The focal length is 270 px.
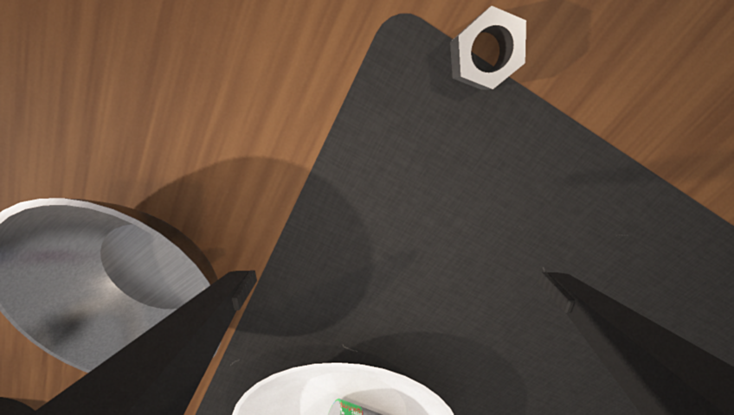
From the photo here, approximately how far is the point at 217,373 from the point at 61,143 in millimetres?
181

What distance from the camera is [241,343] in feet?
0.640

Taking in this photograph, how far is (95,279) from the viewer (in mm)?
167

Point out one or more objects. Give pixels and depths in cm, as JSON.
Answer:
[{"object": "nut", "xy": [507, 43], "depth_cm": 11.2}, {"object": "bowl", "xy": [93, 275], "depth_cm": 16.6}]

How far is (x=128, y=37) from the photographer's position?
123mm

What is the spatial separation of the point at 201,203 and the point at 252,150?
0.150 ft

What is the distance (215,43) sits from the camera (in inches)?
4.83

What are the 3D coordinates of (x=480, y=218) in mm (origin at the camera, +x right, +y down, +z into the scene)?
(64, 6, 151)

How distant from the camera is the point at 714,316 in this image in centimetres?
17.3

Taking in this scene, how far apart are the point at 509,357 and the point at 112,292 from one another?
0.886ft

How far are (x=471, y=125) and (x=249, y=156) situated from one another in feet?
0.375

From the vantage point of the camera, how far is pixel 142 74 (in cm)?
12.9

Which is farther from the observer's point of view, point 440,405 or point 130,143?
point 440,405

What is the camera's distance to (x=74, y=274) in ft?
0.526

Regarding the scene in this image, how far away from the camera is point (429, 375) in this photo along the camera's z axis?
20.2 centimetres

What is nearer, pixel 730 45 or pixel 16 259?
pixel 730 45

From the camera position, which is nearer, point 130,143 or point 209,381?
point 130,143

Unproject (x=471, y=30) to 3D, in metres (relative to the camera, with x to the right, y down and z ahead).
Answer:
(0.041, -0.070, 0.106)
